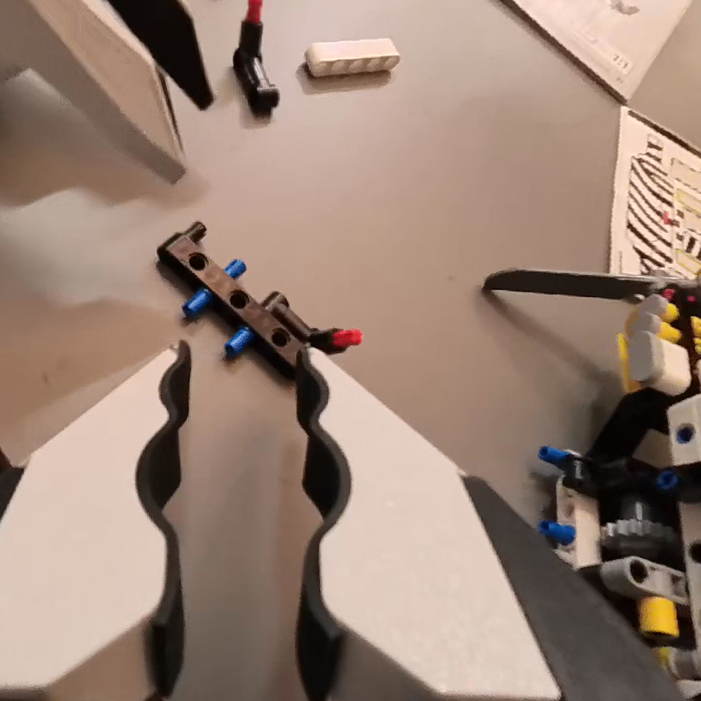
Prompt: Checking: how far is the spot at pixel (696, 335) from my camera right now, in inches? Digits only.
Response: 7.8

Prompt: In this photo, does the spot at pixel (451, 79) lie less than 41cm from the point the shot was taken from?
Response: Yes

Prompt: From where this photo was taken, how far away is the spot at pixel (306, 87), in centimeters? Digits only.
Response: 22.5

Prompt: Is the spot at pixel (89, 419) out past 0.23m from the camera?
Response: No

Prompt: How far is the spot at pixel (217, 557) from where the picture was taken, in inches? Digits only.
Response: 5.7

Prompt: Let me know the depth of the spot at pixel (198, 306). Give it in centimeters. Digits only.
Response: 16.3

